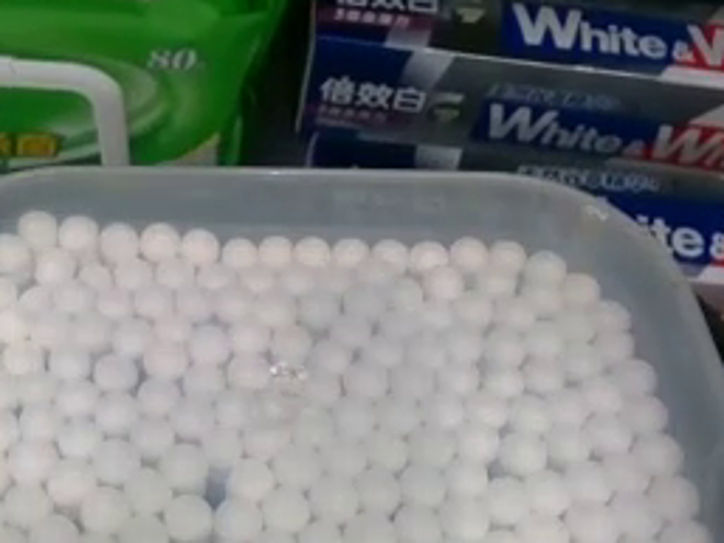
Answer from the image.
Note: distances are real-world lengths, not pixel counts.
Between the spot at pixel x=680, y=187 and the spot at pixel x=187, y=322, the distance is 267 mm.
The photo places the spot at pixel x=187, y=322 at a depth of 89 mm.
The actual distance between the spot at pixel x=173, y=457 and the spot at pixel x=452, y=294 is close to 33 mm.
Depth comparison of the spot at pixel x=680, y=187 and the spot at pixel x=452, y=294: the farther is the spot at pixel x=680, y=187.
From the lens, the spot at pixel x=578, y=496 is about 87 mm away.
In camera coordinates, the spot at pixel x=274, y=291 has a depth of 93 mm.
